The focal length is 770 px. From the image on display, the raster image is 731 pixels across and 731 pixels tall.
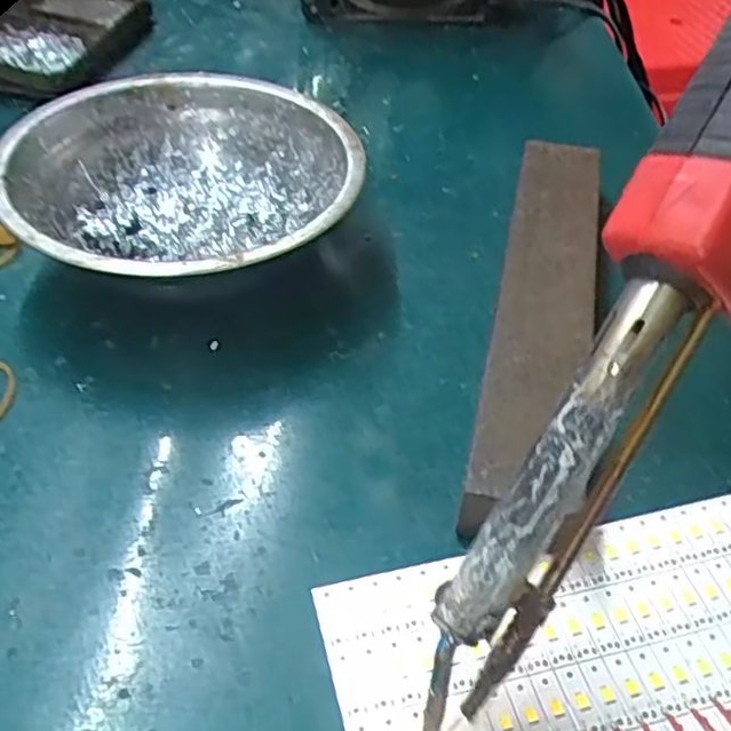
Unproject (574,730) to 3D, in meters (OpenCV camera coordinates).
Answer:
(0.048, 0.084, 0.176)

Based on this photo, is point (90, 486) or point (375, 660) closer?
point (375, 660)

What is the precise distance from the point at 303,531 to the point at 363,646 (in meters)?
0.04

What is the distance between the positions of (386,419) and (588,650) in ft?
0.29

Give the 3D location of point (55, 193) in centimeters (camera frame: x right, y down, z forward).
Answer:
(-11.6, -6.4, 28.9)

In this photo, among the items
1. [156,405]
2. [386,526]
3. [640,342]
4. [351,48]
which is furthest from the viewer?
[351,48]

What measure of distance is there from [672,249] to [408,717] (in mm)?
118

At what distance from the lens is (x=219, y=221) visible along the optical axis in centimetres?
28.3

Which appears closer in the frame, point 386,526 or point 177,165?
point 386,526

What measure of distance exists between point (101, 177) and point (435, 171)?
0.14m

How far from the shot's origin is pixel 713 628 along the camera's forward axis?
19.4cm

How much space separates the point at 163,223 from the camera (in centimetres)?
27.2

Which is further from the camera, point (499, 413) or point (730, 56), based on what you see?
point (499, 413)

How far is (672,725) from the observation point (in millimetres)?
177

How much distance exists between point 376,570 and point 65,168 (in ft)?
0.65

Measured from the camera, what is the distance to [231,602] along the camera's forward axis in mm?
197

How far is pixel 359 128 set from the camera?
1.217 feet

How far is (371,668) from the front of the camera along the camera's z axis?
0.606 ft

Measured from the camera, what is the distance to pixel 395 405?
9.70 inches

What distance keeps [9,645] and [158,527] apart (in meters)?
0.04

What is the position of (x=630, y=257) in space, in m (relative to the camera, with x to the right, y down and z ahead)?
(0.055, -0.022, 0.162)

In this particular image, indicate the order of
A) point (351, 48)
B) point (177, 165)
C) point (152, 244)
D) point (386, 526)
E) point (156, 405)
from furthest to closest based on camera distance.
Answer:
1. point (351, 48)
2. point (177, 165)
3. point (152, 244)
4. point (156, 405)
5. point (386, 526)

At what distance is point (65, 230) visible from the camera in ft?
0.93
